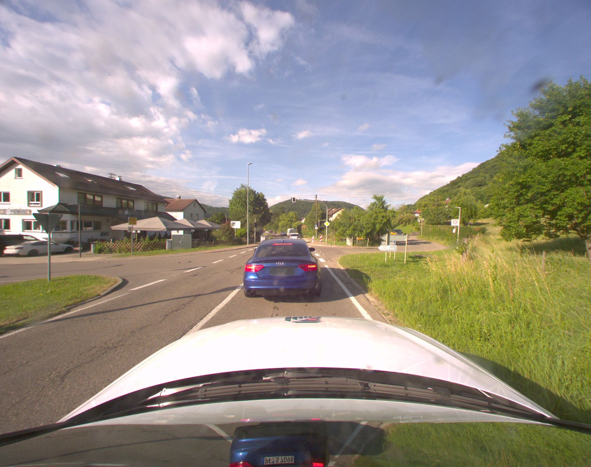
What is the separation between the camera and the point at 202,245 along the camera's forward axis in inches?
1071

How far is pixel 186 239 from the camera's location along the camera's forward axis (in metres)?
23.8

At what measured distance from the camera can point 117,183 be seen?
118 ft

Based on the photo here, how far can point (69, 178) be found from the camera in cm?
2792

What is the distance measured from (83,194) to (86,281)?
29.5m

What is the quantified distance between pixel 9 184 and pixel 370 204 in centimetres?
4235

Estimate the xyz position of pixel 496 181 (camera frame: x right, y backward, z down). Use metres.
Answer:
(11.46, -12.40, -2.94)

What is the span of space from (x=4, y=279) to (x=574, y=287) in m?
19.5

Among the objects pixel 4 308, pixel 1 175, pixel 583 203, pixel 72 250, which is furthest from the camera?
pixel 1 175

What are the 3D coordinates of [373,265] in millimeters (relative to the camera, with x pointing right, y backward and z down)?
(3395, -9565, 1383)

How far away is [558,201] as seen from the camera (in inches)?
337

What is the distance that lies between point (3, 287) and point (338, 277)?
11784 mm

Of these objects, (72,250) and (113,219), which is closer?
(72,250)

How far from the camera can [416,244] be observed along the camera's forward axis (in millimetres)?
30532

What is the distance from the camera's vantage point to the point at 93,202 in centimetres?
2859

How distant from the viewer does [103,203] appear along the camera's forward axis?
29764 millimetres

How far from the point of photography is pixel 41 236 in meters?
25.4

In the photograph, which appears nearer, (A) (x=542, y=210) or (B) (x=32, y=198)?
(A) (x=542, y=210)

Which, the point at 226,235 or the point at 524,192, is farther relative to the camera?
the point at 226,235

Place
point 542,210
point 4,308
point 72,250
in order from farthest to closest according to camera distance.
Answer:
point 72,250 > point 542,210 > point 4,308

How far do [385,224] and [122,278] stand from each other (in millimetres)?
26064

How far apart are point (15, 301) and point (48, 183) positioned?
28.1m

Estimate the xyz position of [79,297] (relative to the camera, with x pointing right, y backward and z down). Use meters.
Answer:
(-5.50, -5.83, 1.62)
